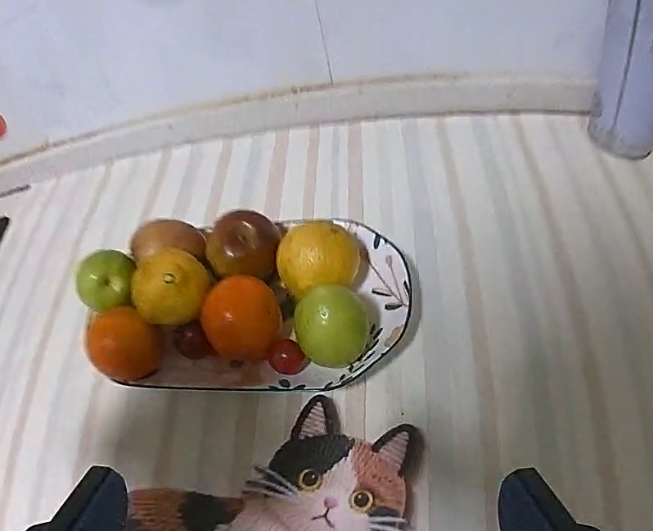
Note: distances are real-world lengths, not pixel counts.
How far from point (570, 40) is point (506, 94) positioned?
0.329 ft

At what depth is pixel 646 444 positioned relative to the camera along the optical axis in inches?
11.61

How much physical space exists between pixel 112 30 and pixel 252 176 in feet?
0.746

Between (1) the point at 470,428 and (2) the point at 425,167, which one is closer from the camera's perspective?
(1) the point at 470,428

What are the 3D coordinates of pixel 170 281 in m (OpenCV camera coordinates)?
(-0.109, 0.010, 0.343)

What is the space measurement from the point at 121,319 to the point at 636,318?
1.341 feet

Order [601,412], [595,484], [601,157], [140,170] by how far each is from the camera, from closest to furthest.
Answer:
[595,484] → [601,412] → [601,157] → [140,170]

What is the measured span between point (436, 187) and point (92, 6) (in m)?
0.401

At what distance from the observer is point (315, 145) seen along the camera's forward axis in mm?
543

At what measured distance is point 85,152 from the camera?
0.584 m

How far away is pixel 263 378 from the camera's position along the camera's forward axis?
36.5 cm

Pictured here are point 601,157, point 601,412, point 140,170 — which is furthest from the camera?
point 140,170

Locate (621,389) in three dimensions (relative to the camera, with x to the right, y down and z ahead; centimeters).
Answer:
(22.2, 8.6, 32.5)

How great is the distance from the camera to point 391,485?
31.4 cm

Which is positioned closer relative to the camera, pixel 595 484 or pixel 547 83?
pixel 595 484

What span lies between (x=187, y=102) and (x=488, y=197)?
0.346m

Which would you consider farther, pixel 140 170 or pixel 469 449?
pixel 140 170

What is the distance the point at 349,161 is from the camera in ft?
1.700

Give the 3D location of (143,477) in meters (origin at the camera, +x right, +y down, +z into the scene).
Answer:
(-0.140, 0.158, 0.342)

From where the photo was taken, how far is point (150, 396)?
1.264 ft

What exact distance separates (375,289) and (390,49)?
0.269 metres

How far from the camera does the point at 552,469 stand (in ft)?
0.984

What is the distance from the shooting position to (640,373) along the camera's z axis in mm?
329
